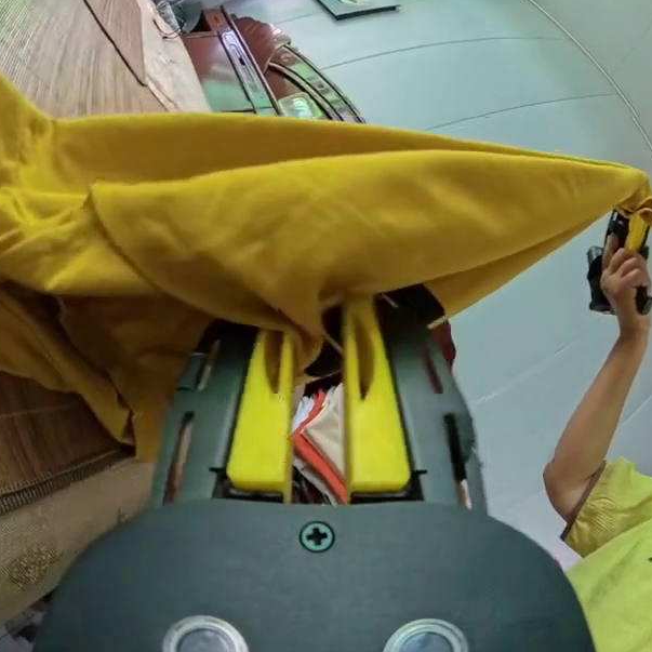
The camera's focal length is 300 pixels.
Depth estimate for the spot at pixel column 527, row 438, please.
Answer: 1.44 m
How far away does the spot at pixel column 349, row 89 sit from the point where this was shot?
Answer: 1.57 m
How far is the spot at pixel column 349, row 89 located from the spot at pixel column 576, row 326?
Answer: 2.01 m
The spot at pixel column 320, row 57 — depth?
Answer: 1.60 m
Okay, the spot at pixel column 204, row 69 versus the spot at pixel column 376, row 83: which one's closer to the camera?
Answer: the spot at pixel column 204, row 69
